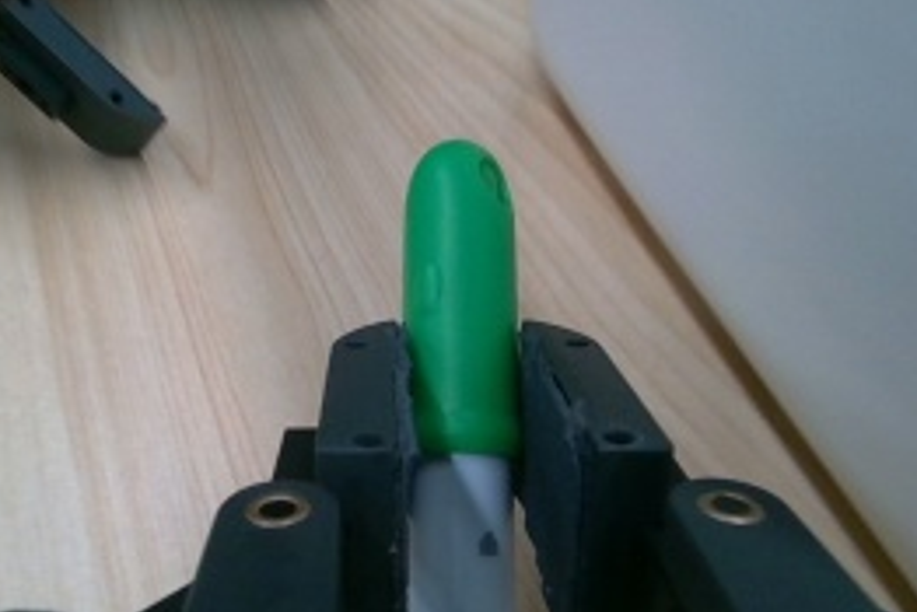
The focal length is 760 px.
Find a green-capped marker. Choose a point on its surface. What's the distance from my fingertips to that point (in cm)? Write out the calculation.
Where the fingertips would meet: pixel (457, 377), depth: about 11.2 cm
Green-capped marker: pixel (456, 218), depth: about 11.7 cm
Ahead = object depth - fingertip depth = 11.7 - 11.2 = 0.5 cm
Right of the fingertips: about 0.0 cm
Down from the fingertips: about -2.4 cm
Straight-line distance = sqrt(ahead^2 + right^2 + down^2) = sqrt(0.5^2 + 0.0^2 + (-2.4)^2) = 2.5 cm
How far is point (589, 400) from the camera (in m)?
0.083
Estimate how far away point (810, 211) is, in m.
0.111
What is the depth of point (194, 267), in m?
0.172
